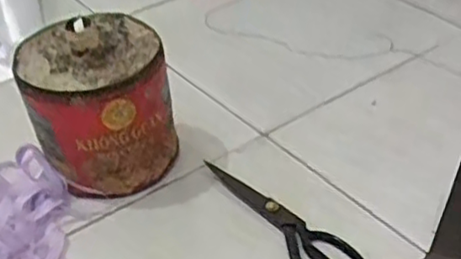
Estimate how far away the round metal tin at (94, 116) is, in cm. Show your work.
Edge pixels: (95, 13), (95, 197)
True size ≈ 19.9 cm
Size in the image = 197 − 13 = 184 px
Focal length ≈ 660 px
Depth = focal length × true size / size in the image = 660 × 19.9 / 184 = 71.4 cm
